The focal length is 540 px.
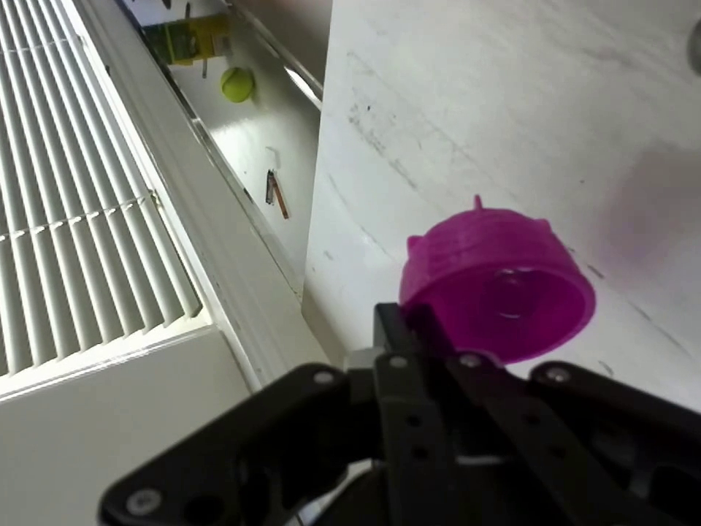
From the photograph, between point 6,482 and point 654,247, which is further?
point 6,482

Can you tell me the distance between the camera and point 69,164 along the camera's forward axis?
62.0cm

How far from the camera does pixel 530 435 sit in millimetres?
96

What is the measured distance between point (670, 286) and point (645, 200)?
0.028m

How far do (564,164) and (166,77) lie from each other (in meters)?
0.704

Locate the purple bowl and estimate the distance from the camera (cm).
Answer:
(497, 244), 15.8 cm

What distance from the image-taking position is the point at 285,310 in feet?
1.634

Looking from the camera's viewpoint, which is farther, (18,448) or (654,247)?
(18,448)

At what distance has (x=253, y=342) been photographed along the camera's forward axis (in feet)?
1.451

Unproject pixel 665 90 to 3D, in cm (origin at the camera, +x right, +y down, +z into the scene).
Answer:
(8.8, -4.8, 15.8)

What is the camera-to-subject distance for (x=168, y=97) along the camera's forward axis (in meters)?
0.712

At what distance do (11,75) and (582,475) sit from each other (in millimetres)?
879

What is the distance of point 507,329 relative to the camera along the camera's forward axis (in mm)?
194

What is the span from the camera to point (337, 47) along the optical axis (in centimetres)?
30.5

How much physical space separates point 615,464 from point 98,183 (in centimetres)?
61.3

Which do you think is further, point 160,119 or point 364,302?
point 160,119

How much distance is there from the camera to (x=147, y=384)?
1.442 feet

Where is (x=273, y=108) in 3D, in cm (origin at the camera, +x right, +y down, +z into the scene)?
(-14.3, -28.5, 98.2)
